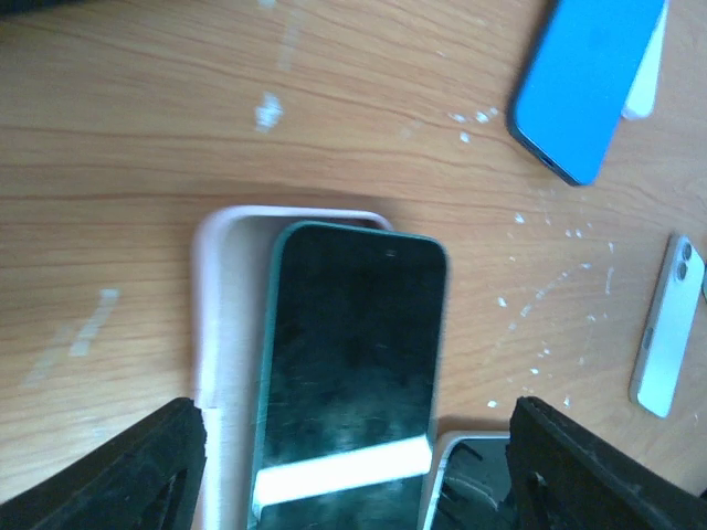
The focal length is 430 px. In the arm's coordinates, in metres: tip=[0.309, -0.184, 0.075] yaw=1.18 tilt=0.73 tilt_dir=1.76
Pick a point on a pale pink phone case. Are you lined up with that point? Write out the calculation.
Pale pink phone case: at (221, 331)
Going straight down, the gripper lands at: (263, 372)
Offset right in the picture ≈ -0.009 m
Offset up in the picture ≈ 0.011 m
Picture right, in the arm's axes = (cos(yaw), sin(yaw)) = (cos(1.18), sin(1.18)) = (0.381, 0.925)
Picture up, in the arm's axes = (-sin(yaw), cos(yaw)) = (-0.925, 0.381)
Move = offset right · picture right + offset up · picture up = -0.009 · (0.381, 0.925) + 0.011 · (-0.925, 0.381) = (-0.014, -0.004) m
Target = tip + move = (0.309, -0.184) + (-0.014, -0.004) = (0.295, -0.188) m
Distance to move = √((-0.014)² + (-0.004)²) = 0.015 m
Lined up (within 0.02 m)? 0.015 < 0.02, so yes
